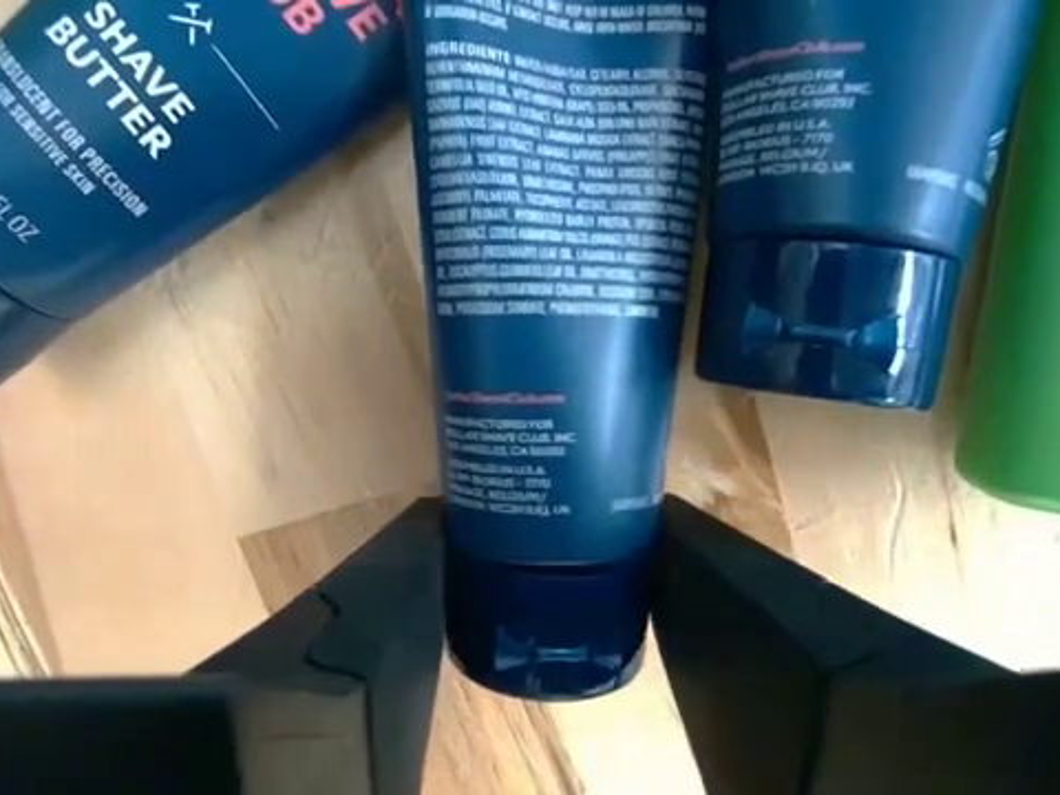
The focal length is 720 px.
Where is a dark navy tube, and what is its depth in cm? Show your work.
Pixel: (866, 85)
Opposite edges: (715, 192), (986, 204)
Apparent size = sqrt((986 - 715)^2 + (204 - 192)^2) = 271 px
Physical size: about 2.8 cm
Depth = focal length * physical size / apparent size = 720 * 2.8 / 271 = 7.4 cm
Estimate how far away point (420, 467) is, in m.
0.114
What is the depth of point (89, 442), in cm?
11.7
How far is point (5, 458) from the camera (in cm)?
11.9
